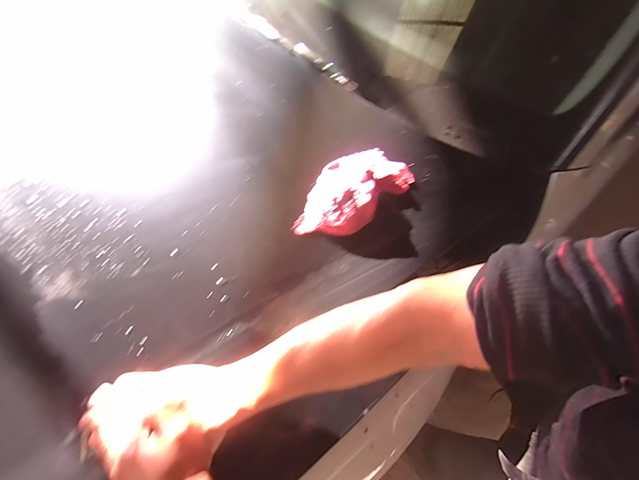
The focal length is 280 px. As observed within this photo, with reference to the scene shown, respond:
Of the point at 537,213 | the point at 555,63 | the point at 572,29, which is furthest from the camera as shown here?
the point at 555,63

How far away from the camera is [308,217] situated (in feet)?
1.488

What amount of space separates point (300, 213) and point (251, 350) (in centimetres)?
21.8

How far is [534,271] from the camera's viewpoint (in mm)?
211

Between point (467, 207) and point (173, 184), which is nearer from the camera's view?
point (173, 184)

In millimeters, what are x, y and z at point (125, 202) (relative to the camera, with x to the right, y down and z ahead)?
(-306, -59, 442)

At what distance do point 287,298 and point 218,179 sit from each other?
22.3 centimetres

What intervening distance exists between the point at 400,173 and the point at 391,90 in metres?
0.223

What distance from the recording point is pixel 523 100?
52.65 inches

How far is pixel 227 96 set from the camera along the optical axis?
50.9cm

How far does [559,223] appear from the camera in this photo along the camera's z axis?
547mm

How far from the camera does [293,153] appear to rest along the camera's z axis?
48.7cm

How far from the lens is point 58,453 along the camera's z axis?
1.181 feet

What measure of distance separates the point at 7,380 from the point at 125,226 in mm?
245

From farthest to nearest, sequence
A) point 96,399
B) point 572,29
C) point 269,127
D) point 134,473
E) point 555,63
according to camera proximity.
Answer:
point 555,63 > point 572,29 > point 269,127 > point 96,399 > point 134,473

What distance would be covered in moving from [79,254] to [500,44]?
5.606ft

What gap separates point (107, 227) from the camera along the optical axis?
0.433 metres

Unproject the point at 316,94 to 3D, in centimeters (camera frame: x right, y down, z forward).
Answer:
(-0.5, -27.2, 52.3)

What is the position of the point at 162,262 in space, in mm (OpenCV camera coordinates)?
(-237, 34, 424)

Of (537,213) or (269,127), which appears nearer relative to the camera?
(269,127)

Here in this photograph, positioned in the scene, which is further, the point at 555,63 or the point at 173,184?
the point at 555,63

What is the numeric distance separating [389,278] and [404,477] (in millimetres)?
1286

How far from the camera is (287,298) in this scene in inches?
17.08
